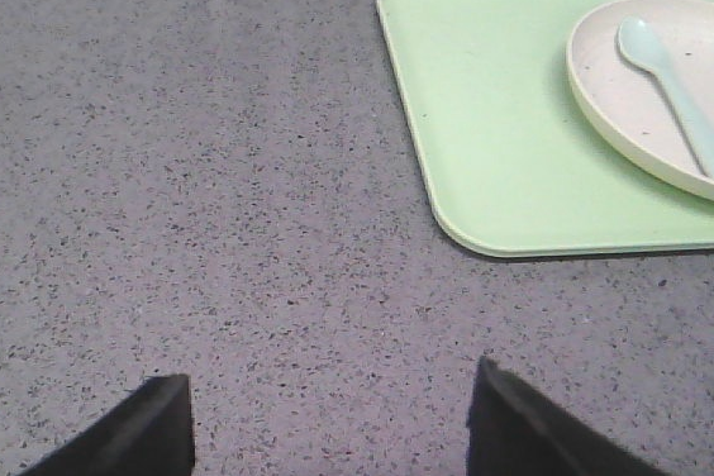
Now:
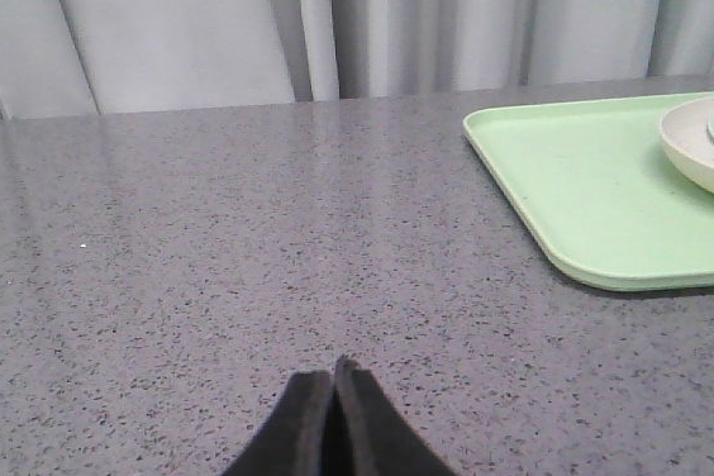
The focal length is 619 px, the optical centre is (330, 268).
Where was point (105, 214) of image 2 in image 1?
out of view
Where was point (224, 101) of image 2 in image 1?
out of view
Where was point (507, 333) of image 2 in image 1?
[381, 300]
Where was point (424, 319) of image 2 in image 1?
[308, 278]
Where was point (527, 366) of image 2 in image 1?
[394, 341]
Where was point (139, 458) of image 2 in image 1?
[24, 445]
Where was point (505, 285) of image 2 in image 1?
[389, 237]
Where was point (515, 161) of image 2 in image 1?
[424, 53]
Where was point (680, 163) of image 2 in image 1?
[578, 95]
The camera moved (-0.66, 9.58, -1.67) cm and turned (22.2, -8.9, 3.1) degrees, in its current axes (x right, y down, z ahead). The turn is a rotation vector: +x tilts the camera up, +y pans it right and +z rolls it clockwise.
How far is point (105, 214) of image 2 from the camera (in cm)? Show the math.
Same point in image 1: out of view, so can't triangulate
Estimated depth ~ 42.4 cm
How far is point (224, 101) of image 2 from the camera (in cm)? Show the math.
Same point in image 1: out of view, so can't triangulate
Estimated depth ~ 61.5 cm
